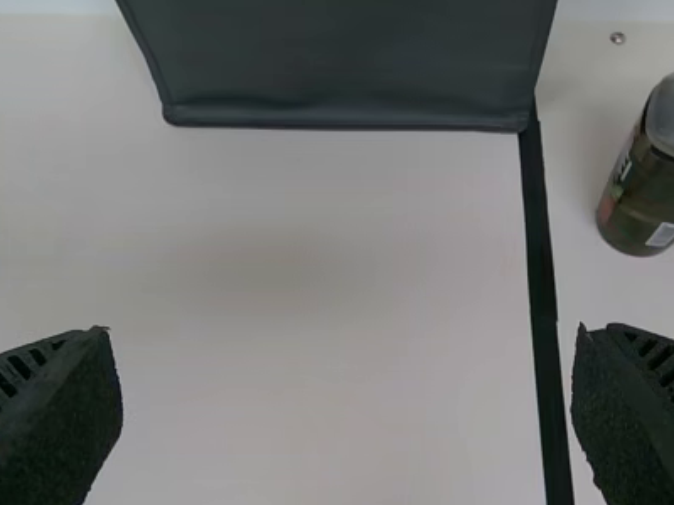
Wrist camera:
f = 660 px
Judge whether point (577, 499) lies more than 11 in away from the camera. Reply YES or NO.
YES.
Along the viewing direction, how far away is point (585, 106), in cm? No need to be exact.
Approximately 55 cm.
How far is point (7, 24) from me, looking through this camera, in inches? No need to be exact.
Approximately 25 in.
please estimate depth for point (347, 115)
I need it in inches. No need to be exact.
Approximately 21 in.
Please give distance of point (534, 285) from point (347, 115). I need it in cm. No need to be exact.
Approximately 20 cm.
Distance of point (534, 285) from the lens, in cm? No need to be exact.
Approximately 47 cm.
